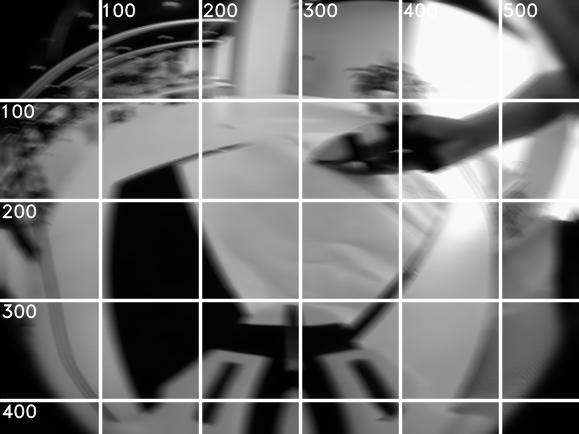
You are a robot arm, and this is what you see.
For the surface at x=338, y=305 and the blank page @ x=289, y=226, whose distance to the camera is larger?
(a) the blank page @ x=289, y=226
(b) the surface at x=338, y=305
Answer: (a) the blank page @ x=289, y=226
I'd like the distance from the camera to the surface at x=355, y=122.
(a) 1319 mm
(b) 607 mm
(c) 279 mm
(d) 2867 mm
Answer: (b) 607 mm
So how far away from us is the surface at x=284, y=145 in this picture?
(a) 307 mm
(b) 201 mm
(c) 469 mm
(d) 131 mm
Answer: (a) 307 mm
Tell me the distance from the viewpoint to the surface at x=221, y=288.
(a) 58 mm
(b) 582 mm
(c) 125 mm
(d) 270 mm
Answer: (c) 125 mm
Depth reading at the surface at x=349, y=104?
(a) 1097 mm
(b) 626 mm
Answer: (a) 1097 mm
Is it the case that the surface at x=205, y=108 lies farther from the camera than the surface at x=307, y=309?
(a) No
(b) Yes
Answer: (b) Yes
